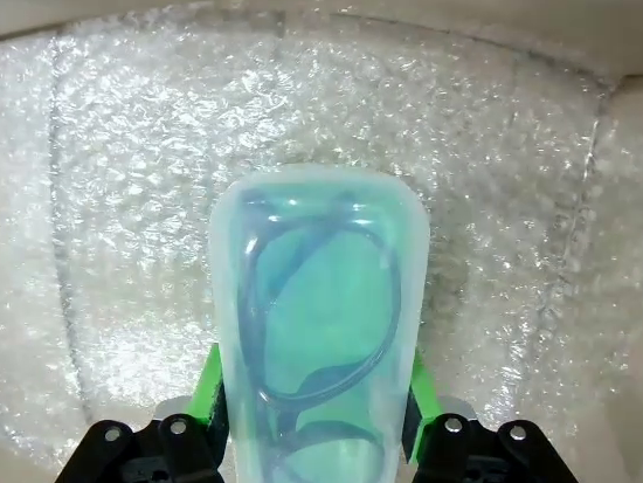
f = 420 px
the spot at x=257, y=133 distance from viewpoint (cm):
14.3
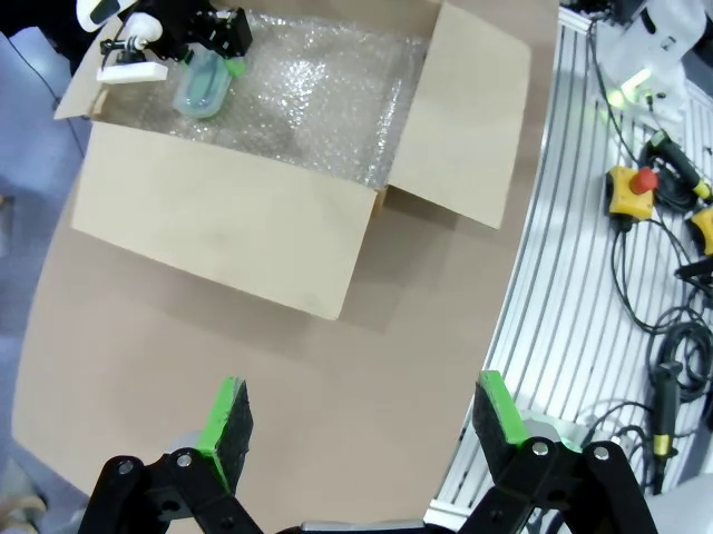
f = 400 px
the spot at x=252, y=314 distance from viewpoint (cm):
44.7
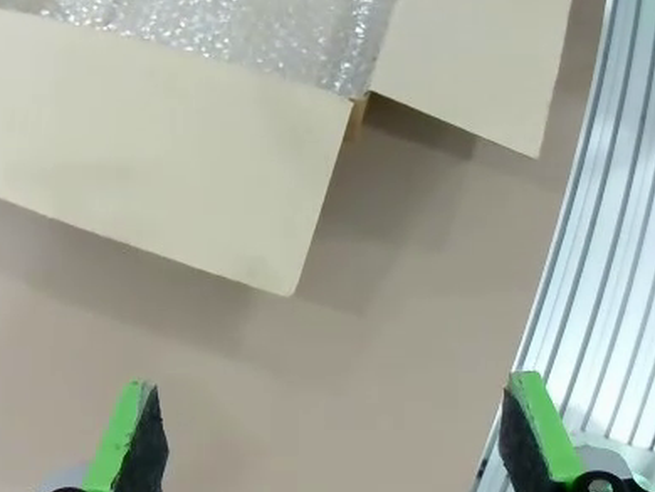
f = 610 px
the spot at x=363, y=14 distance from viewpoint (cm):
45.2
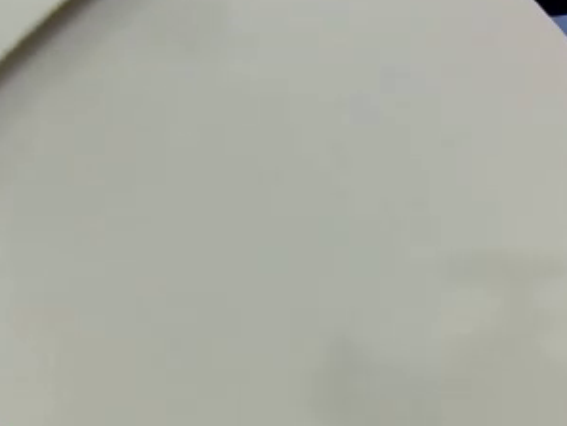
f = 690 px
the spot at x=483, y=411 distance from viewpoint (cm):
43.1
